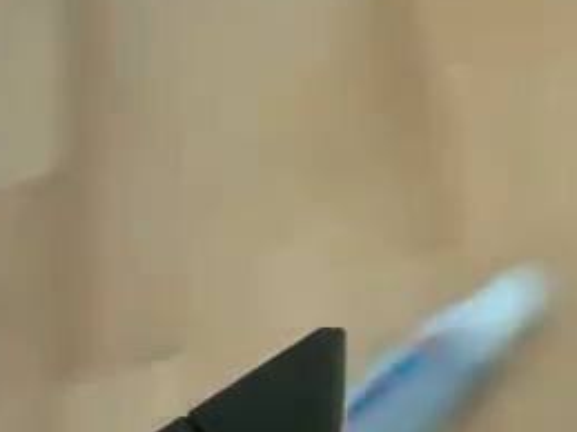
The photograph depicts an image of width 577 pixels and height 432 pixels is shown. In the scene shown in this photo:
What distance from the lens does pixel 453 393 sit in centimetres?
19.0

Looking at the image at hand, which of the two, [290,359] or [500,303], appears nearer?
[290,359]

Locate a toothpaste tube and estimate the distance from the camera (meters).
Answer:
(426, 375), 0.194 meters

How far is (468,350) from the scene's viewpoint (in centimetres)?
19.1

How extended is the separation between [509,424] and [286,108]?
135 millimetres

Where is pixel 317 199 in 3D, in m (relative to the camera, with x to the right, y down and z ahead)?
(0.011, -0.006, 0.247)

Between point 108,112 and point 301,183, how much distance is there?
0.083 meters

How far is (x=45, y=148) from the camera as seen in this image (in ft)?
0.941

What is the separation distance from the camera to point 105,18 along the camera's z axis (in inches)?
12.08

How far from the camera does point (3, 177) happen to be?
28.6cm

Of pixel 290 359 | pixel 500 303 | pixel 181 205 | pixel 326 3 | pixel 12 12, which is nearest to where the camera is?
pixel 290 359

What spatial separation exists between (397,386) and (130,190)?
124mm

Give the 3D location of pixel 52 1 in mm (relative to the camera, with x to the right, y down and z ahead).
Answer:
(-93, -87, 318)

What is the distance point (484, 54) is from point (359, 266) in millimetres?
90

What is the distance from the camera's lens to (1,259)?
27.1 cm

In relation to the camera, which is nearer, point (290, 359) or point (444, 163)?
point (290, 359)

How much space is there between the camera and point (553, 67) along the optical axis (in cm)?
24.4

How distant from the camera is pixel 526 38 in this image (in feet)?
0.826
